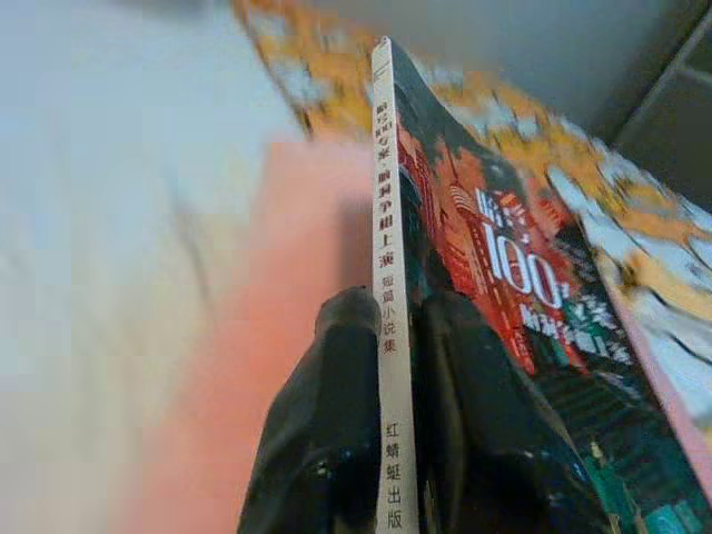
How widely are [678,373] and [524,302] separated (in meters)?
0.34

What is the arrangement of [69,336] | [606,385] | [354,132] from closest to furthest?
[606,385] < [69,336] < [354,132]

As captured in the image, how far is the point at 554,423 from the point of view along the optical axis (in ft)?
0.21

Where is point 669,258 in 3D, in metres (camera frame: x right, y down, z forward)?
(0.440, -0.014, 0.647)

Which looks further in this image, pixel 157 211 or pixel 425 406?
pixel 157 211

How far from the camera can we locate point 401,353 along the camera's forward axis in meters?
0.08

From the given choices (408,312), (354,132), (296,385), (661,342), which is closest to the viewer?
(296,385)

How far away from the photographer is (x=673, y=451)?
164 mm

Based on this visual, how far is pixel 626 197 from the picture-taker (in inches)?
32.17

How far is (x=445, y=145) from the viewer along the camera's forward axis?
185mm

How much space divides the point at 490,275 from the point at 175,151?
363mm

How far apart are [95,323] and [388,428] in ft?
0.79

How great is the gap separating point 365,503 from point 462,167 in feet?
0.52

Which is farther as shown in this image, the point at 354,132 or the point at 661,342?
the point at 354,132

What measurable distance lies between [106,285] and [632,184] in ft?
3.10

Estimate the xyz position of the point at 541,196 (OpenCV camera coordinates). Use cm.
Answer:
(10.1, -4.0, 25.5)

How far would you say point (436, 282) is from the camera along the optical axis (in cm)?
11.5

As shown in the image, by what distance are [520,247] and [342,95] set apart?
2.062 ft

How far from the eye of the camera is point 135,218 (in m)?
0.34

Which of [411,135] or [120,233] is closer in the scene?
[411,135]

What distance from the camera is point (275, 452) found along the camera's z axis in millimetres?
64

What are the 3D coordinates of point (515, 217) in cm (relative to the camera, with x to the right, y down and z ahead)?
(7.3, -2.4, 21.4)

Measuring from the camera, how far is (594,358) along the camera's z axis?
17.2 cm
